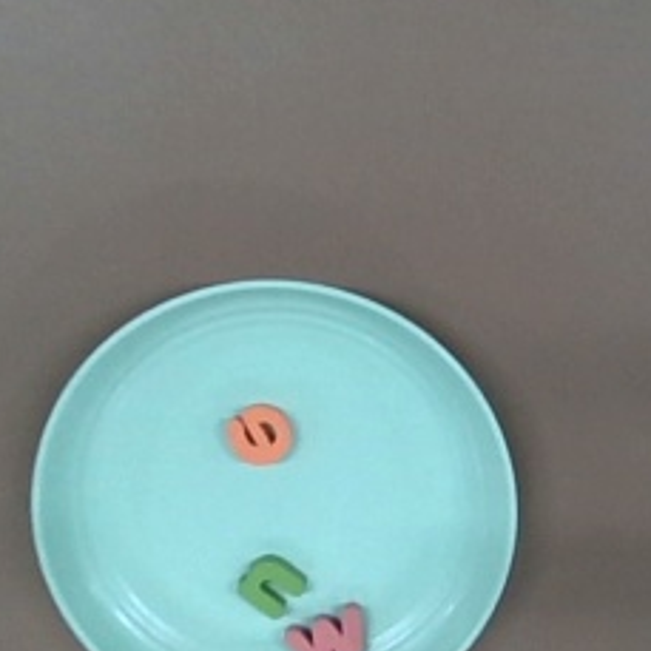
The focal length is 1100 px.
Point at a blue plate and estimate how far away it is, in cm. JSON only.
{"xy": [388, 504], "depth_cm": 46.8}
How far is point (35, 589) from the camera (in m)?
0.491
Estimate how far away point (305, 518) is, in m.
0.471
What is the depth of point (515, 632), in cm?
49.0
